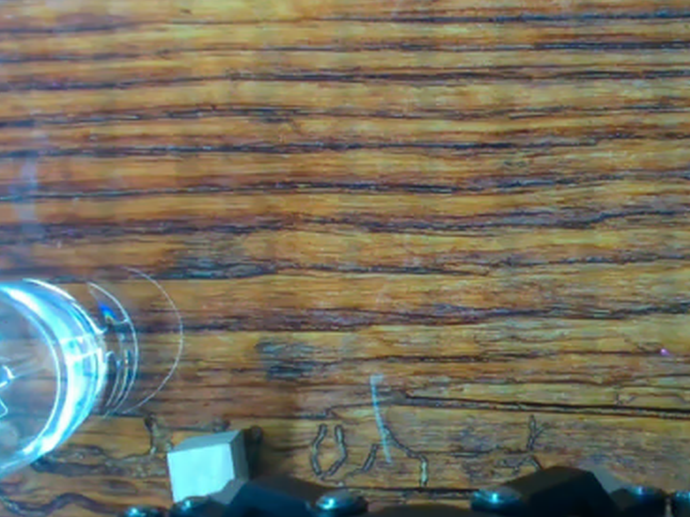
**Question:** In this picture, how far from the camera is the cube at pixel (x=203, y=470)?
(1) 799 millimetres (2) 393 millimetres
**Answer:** (2) 393 millimetres

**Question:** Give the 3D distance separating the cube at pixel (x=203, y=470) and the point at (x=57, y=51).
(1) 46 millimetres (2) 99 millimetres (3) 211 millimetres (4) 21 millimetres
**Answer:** (3) 211 millimetres

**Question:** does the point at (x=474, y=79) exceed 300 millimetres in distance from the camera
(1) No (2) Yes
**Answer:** (2) Yes

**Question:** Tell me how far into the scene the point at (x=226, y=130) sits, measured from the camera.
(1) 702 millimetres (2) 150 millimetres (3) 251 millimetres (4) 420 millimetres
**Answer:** (4) 420 millimetres

